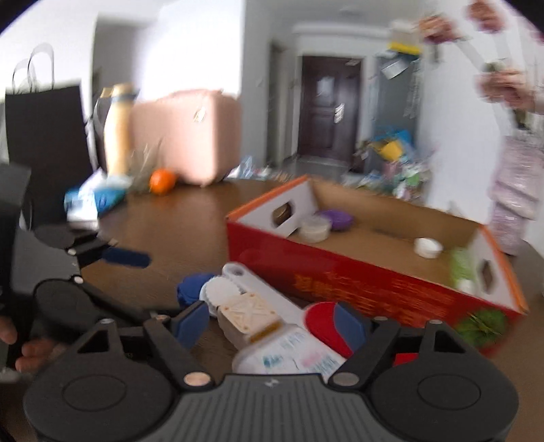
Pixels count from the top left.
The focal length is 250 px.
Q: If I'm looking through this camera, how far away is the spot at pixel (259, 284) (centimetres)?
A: Maybe 24.8cm.
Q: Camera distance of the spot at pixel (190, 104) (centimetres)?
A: 49.1cm.
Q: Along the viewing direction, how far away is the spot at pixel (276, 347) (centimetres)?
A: Depth: 16.1cm.
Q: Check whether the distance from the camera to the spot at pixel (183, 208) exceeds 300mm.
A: yes
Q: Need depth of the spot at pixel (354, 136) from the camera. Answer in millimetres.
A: Around 4147mm.
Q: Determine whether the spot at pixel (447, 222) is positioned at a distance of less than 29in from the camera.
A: yes
